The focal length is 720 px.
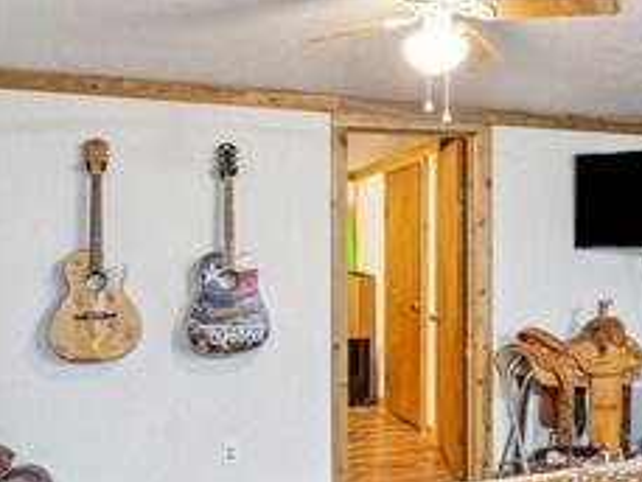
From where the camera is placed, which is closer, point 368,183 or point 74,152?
point 74,152

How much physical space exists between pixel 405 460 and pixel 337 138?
2371mm

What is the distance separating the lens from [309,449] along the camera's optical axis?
13.1ft

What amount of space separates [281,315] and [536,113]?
2.04 meters

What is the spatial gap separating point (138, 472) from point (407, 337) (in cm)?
287

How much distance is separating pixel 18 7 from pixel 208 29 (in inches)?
27.2

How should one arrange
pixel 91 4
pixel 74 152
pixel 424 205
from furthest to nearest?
pixel 424 205 → pixel 74 152 → pixel 91 4

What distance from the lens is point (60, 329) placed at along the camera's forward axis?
3513mm

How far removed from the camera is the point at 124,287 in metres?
3.68

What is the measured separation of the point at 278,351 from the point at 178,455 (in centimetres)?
74

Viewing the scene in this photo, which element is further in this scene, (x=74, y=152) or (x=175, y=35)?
(x=74, y=152)

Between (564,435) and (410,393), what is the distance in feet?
6.83

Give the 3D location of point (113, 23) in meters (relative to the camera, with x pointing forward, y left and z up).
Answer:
(2.82, 0.80, 0.84)

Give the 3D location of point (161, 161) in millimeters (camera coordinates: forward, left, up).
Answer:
(3761, 819, 415)

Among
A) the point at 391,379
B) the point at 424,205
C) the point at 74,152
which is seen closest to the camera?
the point at 74,152

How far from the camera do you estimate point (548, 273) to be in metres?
4.49

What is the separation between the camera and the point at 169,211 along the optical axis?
377 cm

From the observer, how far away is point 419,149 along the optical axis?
548 cm

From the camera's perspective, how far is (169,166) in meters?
3.77

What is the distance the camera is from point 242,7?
2614mm

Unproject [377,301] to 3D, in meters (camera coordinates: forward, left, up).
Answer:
(7.31, -0.58, -0.61)

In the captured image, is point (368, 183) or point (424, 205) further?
point (368, 183)

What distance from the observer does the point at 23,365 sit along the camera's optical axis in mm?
3543
